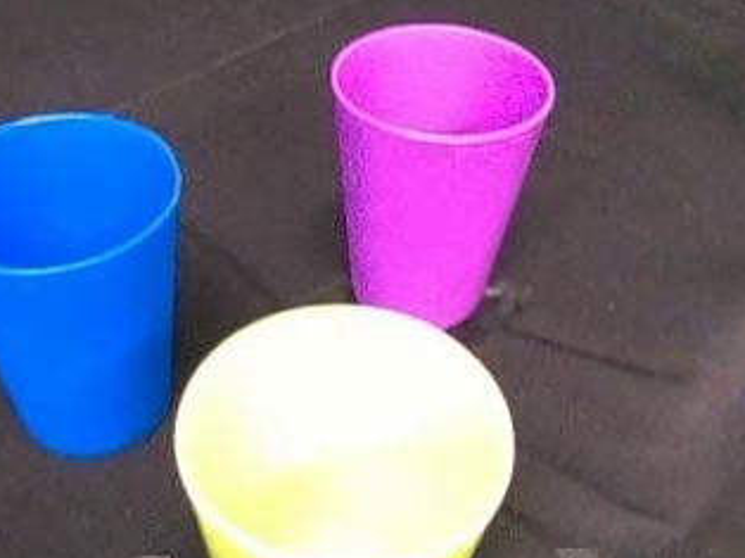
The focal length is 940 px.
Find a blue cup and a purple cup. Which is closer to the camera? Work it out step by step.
Blue cup: at (48, 212), depth ≈ 26.6 cm
Purple cup: at (444, 105), depth ≈ 30.6 cm
Compare the depths: 26.6 < 30.6
Answer: blue cup
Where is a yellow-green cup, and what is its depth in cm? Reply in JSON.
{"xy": [345, 438], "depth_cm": 21.3}
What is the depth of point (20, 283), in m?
0.206
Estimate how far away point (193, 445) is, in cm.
17.7
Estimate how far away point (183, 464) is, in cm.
17.1
